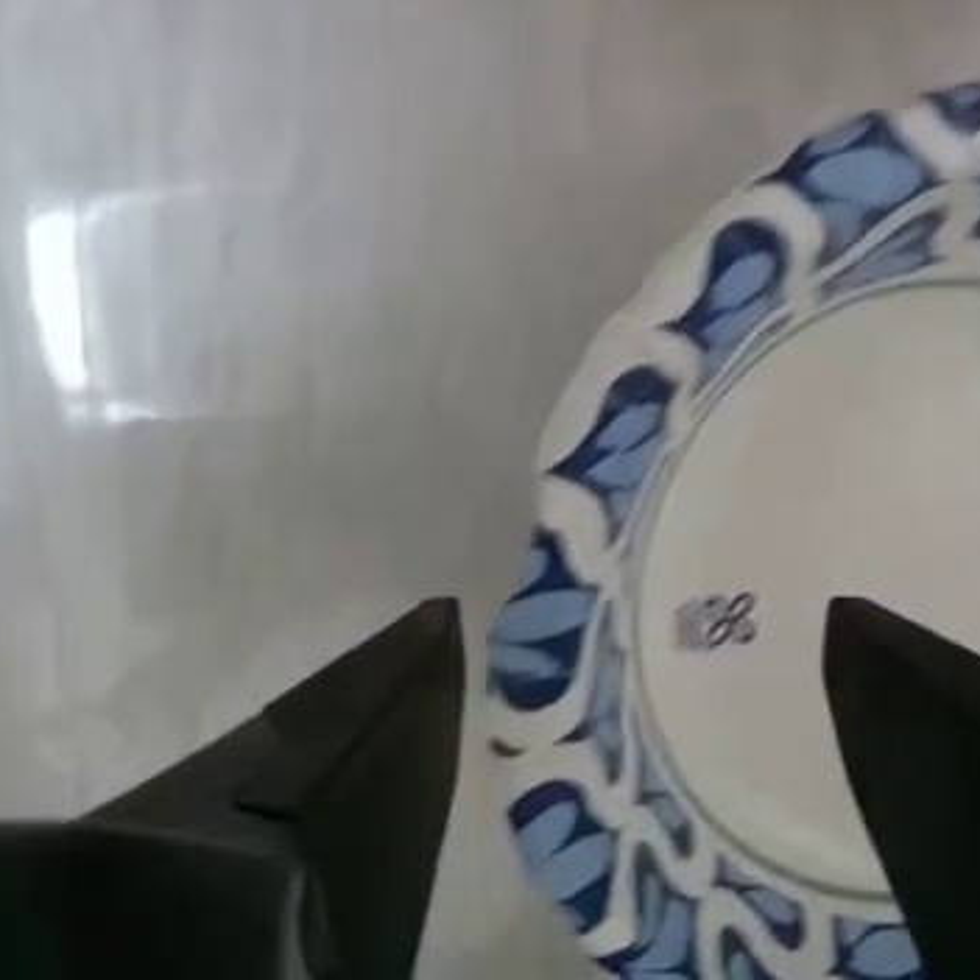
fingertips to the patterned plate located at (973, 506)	101 mm
